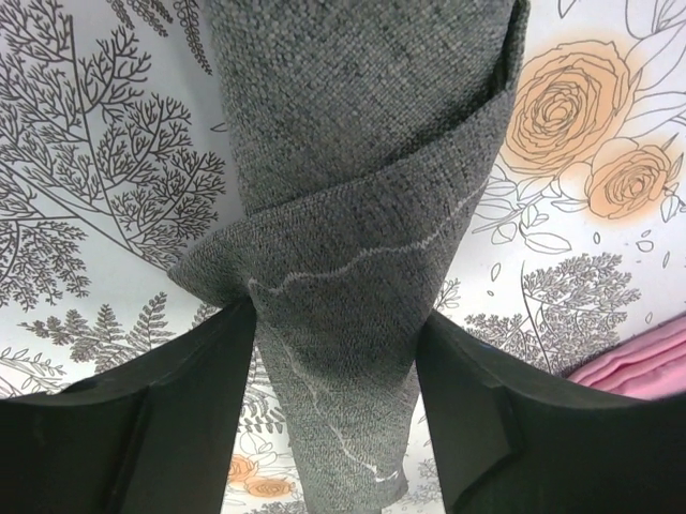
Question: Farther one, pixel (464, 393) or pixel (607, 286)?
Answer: pixel (607, 286)

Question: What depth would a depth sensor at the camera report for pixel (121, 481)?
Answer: around 0.062m

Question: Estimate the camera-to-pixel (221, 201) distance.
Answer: around 0.125m

